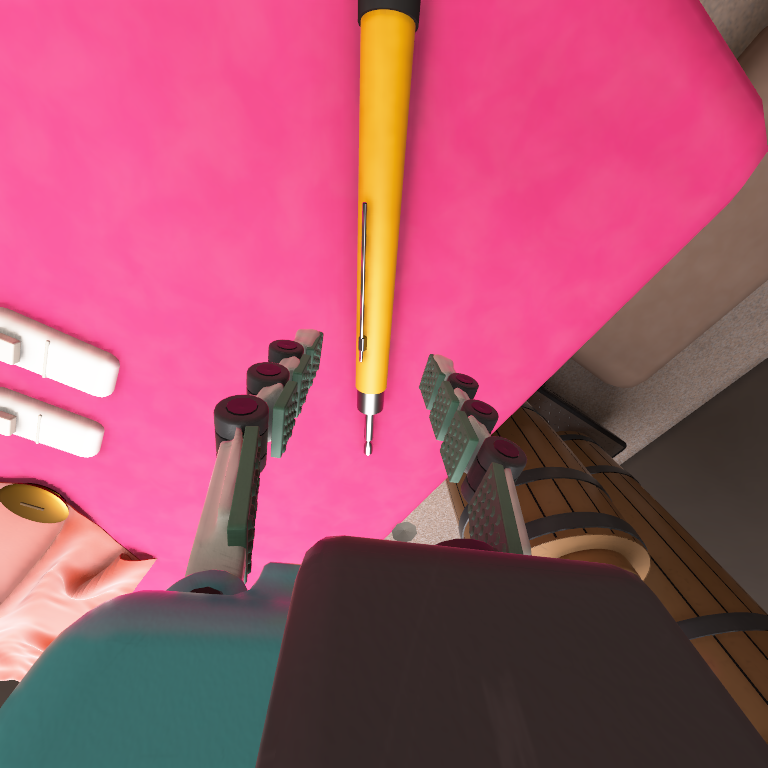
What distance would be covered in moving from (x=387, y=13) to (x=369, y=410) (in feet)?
0.991

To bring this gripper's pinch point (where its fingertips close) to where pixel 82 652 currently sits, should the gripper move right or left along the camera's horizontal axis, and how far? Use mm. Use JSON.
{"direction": "left", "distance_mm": 25}

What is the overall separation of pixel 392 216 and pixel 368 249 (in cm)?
3.1

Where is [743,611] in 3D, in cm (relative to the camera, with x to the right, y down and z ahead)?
(77.9, 49.3, 64.3)

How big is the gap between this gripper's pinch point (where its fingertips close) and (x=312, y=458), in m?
0.294

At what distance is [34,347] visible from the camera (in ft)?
0.983

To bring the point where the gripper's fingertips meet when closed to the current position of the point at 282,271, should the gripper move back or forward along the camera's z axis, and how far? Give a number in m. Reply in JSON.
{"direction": "forward", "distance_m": 0.136}

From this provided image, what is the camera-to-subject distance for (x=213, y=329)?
0.312 metres

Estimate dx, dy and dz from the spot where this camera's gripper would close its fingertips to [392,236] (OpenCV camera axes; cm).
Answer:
(1.2, -12.0, 9.9)

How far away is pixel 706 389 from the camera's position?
4.284 feet

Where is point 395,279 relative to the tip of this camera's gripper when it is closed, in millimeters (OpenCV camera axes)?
(16, -99, 144)

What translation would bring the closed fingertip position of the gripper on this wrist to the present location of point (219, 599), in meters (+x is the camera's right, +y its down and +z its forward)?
(-0.016, 0.031, -0.112)

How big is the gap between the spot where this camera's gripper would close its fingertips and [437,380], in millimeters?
32

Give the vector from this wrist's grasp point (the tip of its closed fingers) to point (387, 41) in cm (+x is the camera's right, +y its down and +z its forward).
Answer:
(0.7, -21.1, 3.7)

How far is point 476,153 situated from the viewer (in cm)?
24.5

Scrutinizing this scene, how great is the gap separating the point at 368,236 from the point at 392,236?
0.020 meters

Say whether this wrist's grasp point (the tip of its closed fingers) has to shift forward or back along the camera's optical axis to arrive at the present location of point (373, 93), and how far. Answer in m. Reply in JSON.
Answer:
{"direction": "forward", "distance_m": 0.050}

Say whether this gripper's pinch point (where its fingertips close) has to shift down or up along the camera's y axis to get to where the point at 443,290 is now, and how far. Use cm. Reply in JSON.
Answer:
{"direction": "up", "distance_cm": 9.1}

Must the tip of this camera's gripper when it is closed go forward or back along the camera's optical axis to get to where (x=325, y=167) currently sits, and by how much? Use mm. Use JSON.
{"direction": "forward", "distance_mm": 97}

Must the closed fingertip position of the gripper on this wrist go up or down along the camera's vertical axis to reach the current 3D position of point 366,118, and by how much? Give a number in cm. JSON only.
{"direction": "up", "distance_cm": 18.3}
